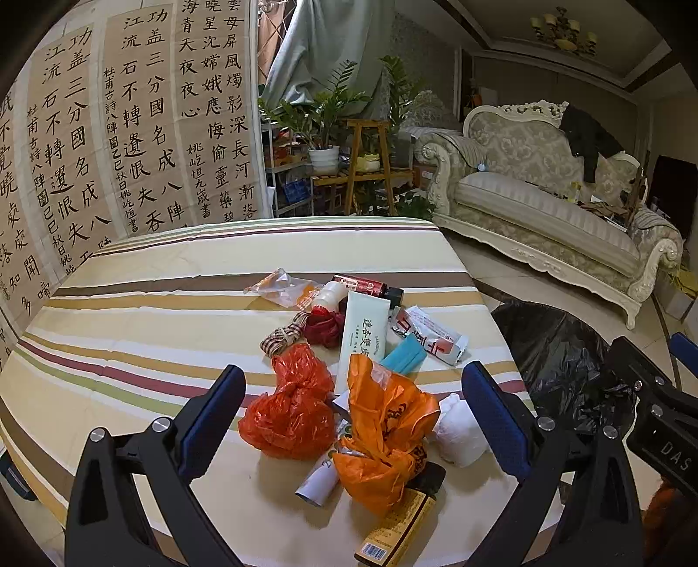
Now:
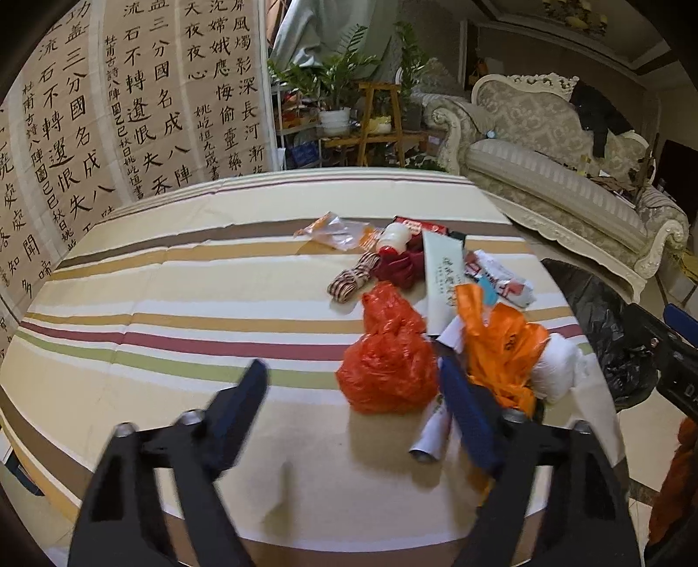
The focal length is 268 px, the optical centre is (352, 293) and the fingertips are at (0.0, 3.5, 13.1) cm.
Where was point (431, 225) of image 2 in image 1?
[367, 282]
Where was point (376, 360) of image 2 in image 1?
[264, 416]
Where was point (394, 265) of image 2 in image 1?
[319, 326]
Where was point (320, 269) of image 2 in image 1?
[262, 324]
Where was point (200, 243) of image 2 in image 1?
[171, 291]
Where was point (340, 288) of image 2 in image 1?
[269, 346]
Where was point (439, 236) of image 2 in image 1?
[366, 296]
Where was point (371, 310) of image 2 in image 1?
[278, 371]
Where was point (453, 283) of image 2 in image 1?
[368, 346]
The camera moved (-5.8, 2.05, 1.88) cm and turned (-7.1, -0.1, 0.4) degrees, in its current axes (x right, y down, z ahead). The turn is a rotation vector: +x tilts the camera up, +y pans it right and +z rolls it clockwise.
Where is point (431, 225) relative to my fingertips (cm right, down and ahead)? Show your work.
Same point in image 1: (367, 282)
Lens distortion: small
Without the rotation = (367, 282) rotated by (7.1, 0.1, -0.4) degrees = (367, 248)
Parallax in x = 367 − 431 = -64 px
Pixels from centre = 367 − 352 = 15 px
Depth = (focal length × move right − pixels from centre × move ahead) ÷ parallax = (268 × (-5.8) − 15 × 1.88) ÷ (-64) = (-1554.4 − 28.2) ÷ (-64) = -1582.6 ÷ (-64) = 24.7 cm
Right of the camera ≈ 7.6 cm
Down from the camera ≈ -6.6 cm
Offset = (right, down, depth) − fingertips = (7.6, -6.6, 24.7) − (0.0, 3.5, 13.1) = (7.6, -10.1, 11.6) cm
Would the fingertips close on that exact spot? no
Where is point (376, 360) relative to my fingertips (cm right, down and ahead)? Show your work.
Same point in image 1: (264, 416)
Lens distortion: too large to triangulate
Estimated depth ≈ 11.8 cm
Right of the camera = (x − centre x) × depth ÷ focal length = (376 − 352) × 11.8 ÷ 268 = 1.1 cm
Down from the camera = (y − centre y) × depth ÷ focal length = (360 − 293) × 11.8 ÷ 268 = 3.0 cm
Offset = (right, down, depth) − fingertips = (1.1, 3.0, 11.8) − (0.0, 3.5, 13.1) = (1.1, -0.5, -1.3) cm
Would the fingertips close on that exact spot? yes
